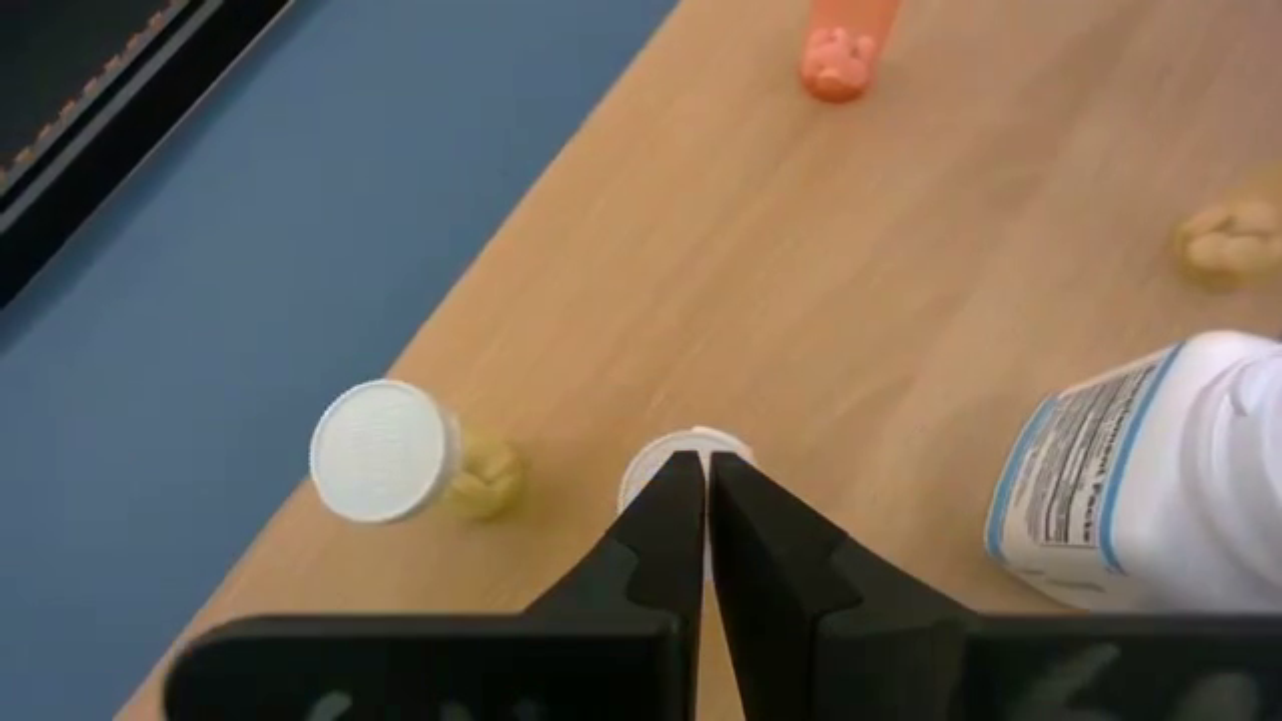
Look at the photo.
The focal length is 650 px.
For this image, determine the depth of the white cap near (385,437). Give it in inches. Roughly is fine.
Estimated at 5 inches.
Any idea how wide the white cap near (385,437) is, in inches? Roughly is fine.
Probably around 1 inch.
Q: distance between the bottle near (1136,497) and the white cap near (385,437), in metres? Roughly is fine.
Around 0.13 metres.
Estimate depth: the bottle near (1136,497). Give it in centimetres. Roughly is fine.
Roughly 10 centimetres.
